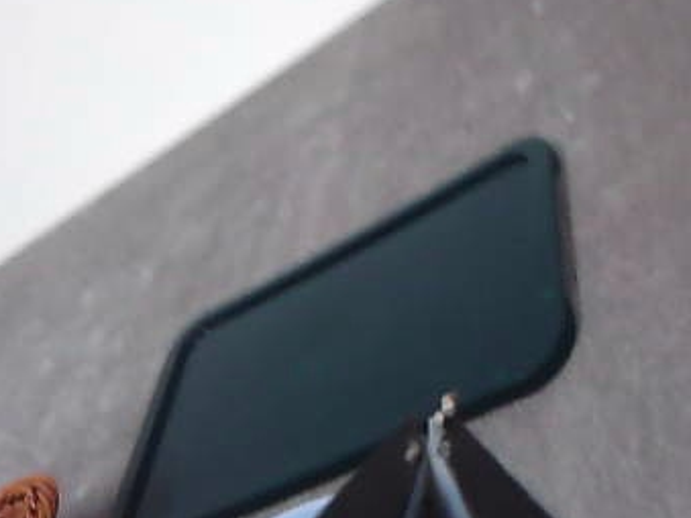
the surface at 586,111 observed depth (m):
0.447
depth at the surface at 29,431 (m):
0.652
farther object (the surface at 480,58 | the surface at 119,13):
surface at 119,13
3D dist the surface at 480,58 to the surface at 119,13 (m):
0.382
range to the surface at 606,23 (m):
0.490
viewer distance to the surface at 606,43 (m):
0.475
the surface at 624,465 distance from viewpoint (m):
0.295
